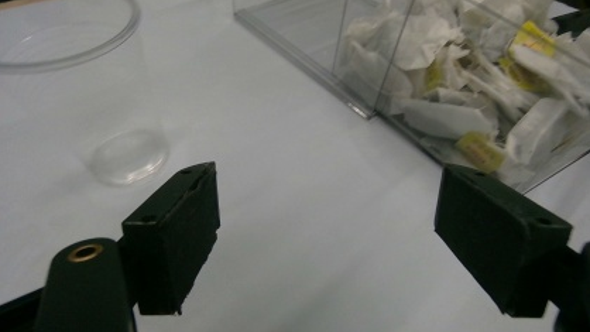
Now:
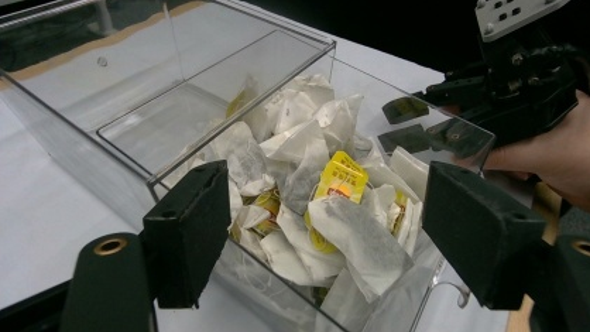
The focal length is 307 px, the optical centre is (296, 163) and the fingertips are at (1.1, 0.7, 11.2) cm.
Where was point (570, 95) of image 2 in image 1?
out of view
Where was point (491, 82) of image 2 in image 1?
out of view
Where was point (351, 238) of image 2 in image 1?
[560, 68]
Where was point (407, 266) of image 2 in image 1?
out of view
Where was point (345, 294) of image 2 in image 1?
[543, 117]
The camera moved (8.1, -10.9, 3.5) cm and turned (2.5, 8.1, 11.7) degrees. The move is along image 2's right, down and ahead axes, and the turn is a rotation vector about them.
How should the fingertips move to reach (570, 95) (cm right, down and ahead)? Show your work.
Match in image 1: out of view, so can't triangulate
Depth by eye ≈ 21.0 cm
Right of the camera ≈ 19.0 cm
Down from the camera ≈ -4.7 cm
Offset = (right, down, depth) - fingertips = (19.0, -4.7, 21.0) - (1.1, 0.7, 11.2) = (17.9, -5.4, 9.8) cm
Between the fingers? no
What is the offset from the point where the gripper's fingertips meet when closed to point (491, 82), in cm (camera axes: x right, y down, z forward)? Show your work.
Match in image 1: out of view, so can't triangulate
Depth by eye ≈ 23.0 cm
Right of the camera ≈ 14.8 cm
Down from the camera ≈ -6.1 cm
Offset = (right, down, depth) - fingertips = (14.8, -6.1, 23.0) - (1.1, 0.7, 11.2) = (13.7, -6.8, 11.8) cm
Between the fingers? no
